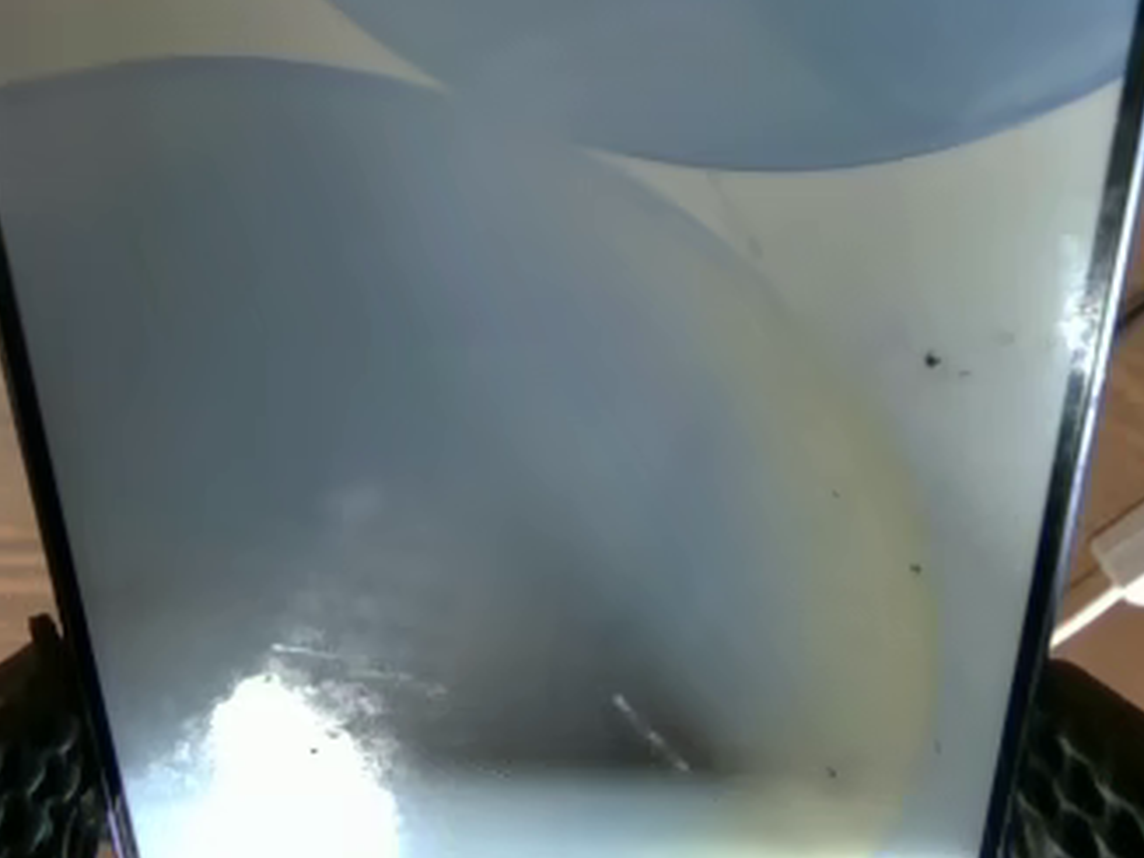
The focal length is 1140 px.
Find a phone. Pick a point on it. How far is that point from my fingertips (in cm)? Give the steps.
Where the fingertips would meet: pixel (558, 709), depth ≈ 9.5 cm
Phone: pixel (554, 110), depth ≈ 6.9 cm
Forward = object depth - fingertip depth = 6.9 - 9.5 = -2.6 cm
Right of the fingertips ≈ 0.0 cm
Down from the fingertips ≈ -4.6 cm
Total distance = √(forward² + right² + down²) = √((-2.6)² + 0.0² + (-4.6)²) = 5.3 cm
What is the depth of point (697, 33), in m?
0.067
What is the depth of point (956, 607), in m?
0.083
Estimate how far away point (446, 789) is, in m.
0.090
